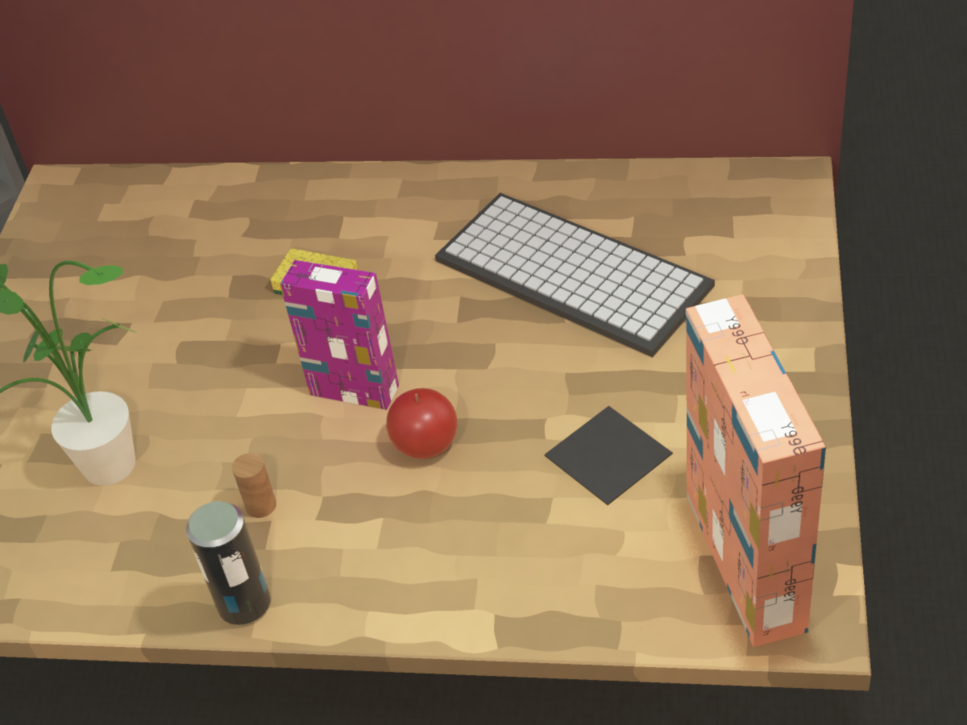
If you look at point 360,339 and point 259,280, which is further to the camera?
point 259,280

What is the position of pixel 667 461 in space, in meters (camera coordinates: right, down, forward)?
(0.188, 0.102, 1.551)

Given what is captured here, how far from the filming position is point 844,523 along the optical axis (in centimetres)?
147.6

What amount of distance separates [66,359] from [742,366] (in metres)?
0.666

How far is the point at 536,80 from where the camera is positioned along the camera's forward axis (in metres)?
1.817

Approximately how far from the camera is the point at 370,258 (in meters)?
1.809

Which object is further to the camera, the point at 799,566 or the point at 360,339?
the point at 360,339

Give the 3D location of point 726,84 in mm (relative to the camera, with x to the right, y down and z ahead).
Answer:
(287, -328, 1792)

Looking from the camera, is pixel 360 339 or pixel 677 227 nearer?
pixel 360 339

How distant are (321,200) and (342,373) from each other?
0.354 metres

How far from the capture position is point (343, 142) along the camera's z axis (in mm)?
1919

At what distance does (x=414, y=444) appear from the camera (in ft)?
5.068

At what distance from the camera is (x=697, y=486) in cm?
145.7

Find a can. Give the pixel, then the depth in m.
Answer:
[229,562], 1.389 m

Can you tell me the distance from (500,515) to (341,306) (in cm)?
26.4

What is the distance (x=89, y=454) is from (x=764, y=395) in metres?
0.707

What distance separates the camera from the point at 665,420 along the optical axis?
158.9 cm

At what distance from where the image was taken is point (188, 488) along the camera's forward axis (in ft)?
5.218
